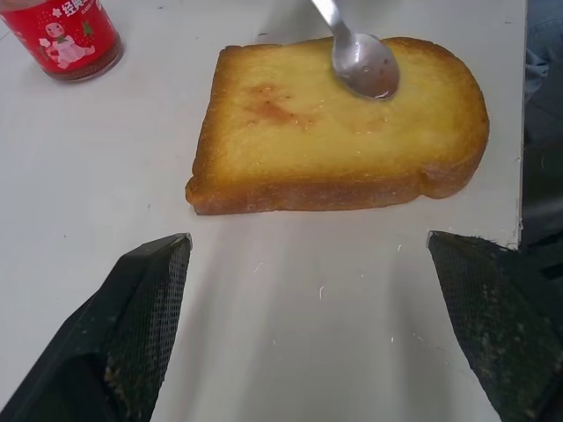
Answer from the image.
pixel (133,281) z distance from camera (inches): 2.7
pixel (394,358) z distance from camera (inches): 4.9
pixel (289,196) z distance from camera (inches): 6.0
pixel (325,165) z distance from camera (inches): 5.6
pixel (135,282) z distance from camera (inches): 2.7
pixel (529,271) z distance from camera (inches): 2.6
